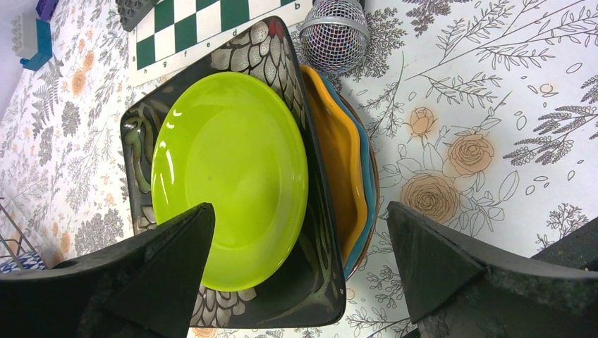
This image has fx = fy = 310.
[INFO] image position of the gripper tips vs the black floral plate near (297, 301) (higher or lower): higher
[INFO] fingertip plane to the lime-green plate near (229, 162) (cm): 6.2
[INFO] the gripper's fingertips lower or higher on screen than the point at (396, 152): lower
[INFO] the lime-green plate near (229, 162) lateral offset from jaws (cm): left: 5.0
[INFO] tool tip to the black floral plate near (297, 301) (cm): 6.9
